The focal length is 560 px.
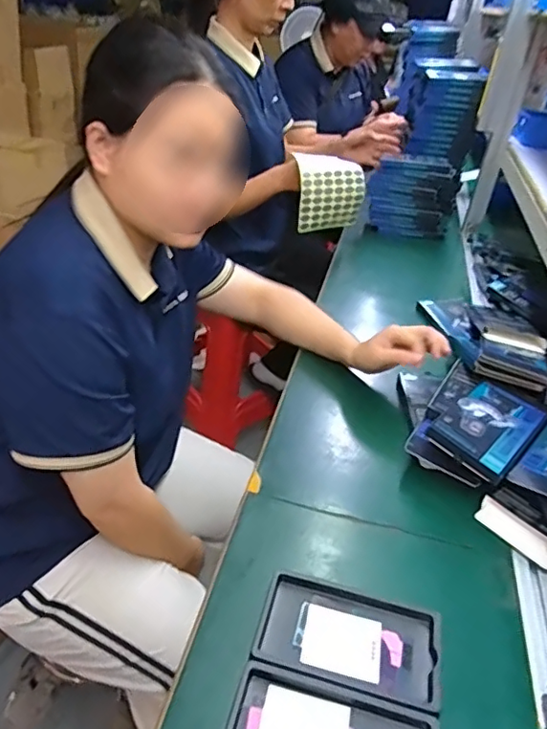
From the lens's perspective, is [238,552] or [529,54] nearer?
[238,552]

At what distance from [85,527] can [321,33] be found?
151.7 centimetres

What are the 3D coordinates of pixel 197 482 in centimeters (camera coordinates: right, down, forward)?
(-13.1, 20.4, 95.7)

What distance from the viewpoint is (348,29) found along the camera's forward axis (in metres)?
1.55

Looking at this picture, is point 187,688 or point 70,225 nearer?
point 187,688

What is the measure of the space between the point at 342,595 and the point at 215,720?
16.2 centimetres

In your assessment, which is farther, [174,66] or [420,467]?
[420,467]

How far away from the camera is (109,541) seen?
0.75 meters

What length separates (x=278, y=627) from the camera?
0.50 metres

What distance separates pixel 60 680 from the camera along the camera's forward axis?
1.06 m

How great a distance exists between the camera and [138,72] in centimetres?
56.1

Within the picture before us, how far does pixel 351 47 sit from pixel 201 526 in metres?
1.38

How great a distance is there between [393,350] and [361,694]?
1.352ft

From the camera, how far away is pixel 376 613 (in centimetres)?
52.6

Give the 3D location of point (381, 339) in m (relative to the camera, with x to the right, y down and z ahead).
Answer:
(0.149, -0.035, 0.767)

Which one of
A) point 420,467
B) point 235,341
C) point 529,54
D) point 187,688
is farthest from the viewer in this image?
point 235,341

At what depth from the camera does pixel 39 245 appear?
61.8 centimetres

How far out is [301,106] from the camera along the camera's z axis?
1683 millimetres

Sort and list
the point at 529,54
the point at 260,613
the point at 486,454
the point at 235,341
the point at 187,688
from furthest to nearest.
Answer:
1. the point at 235,341
2. the point at 529,54
3. the point at 486,454
4. the point at 260,613
5. the point at 187,688

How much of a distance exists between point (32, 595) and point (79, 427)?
0.885ft

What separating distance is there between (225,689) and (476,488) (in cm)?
35.5

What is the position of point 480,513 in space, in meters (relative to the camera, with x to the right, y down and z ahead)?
(0.238, 0.171, 0.638)

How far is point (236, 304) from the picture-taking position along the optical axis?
911 mm
